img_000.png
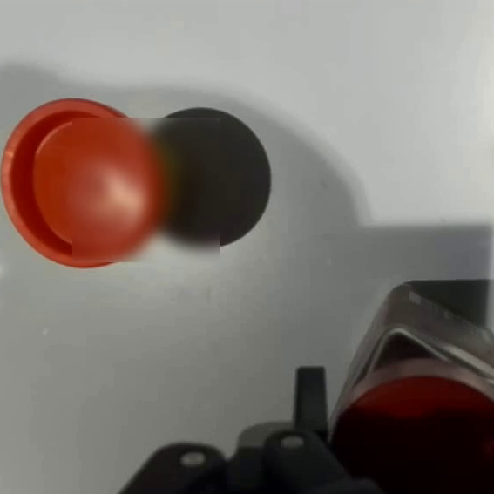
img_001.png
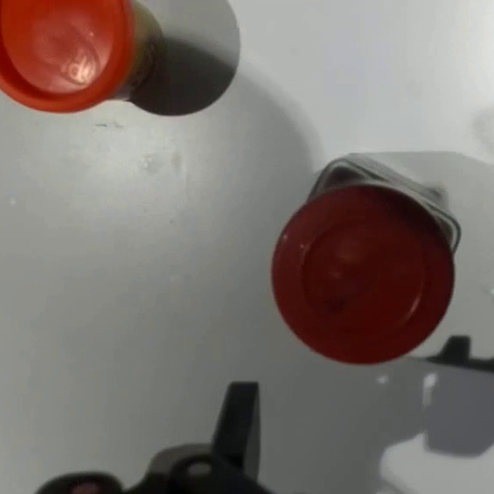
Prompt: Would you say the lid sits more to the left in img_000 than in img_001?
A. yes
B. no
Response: A

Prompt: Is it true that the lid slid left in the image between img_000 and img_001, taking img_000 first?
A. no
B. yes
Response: A

